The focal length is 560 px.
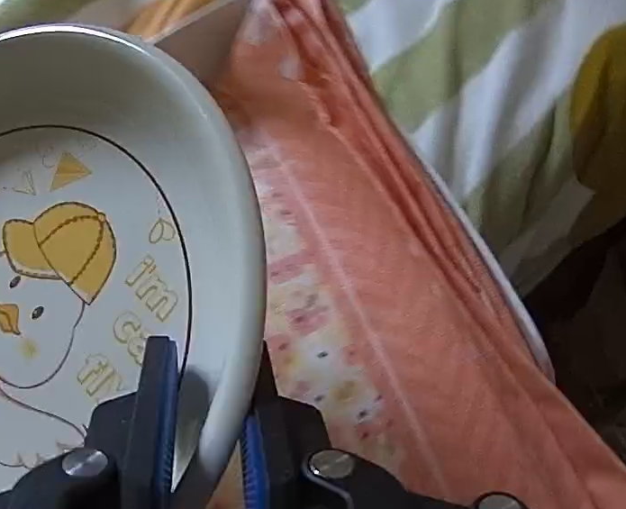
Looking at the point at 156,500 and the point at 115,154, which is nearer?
the point at 156,500

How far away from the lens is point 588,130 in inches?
16.17

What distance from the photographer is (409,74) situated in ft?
1.47

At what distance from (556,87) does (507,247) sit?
5.46 inches

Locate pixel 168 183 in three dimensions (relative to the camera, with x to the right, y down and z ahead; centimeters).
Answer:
(-3.7, -1.9, 14.0)

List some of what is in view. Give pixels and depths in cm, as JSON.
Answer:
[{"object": "orange cloth", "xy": [396, 306], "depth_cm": 19.8}]

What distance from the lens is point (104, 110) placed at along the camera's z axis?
0.15 m

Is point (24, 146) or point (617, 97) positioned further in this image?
point (617, 97)

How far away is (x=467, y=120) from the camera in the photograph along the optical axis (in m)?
0.42

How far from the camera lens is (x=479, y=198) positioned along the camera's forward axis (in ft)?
1.38

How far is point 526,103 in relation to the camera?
16.42 inches

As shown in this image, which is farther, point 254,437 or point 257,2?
point 257,2

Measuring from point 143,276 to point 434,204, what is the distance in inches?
3.45

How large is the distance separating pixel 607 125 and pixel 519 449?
1.131 ft

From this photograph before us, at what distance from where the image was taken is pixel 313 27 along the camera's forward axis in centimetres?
19.0

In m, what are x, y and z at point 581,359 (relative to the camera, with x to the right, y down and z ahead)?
(0.393, 0.152, 0.723)

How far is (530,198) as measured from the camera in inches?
17.03

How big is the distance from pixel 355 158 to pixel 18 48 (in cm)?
11.6
